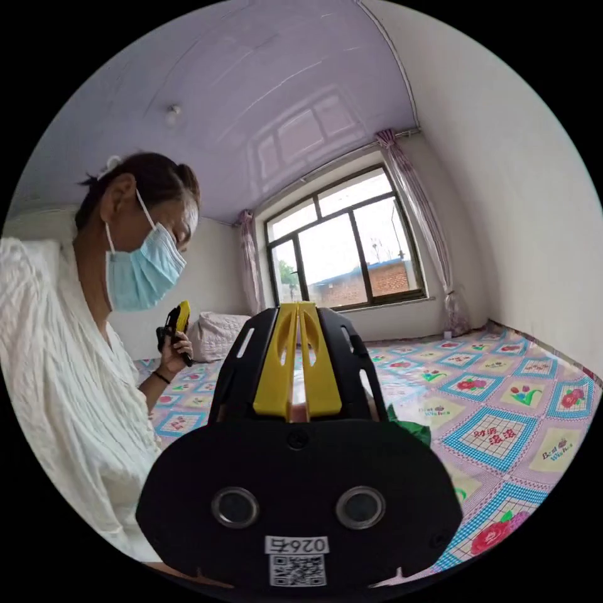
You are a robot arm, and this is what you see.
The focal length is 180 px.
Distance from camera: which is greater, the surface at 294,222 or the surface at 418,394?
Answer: the surface at 294,222
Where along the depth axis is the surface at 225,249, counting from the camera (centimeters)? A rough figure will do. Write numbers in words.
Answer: three hundred sixty-three centimetres
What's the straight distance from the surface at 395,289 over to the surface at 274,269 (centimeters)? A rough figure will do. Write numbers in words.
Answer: two hundred twenty-nine centimetres
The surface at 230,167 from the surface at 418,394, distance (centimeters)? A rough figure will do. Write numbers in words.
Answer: three hundred thirty-five centimetres
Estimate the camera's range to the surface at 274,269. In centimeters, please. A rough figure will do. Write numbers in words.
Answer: three hundred fifty-one centimetres
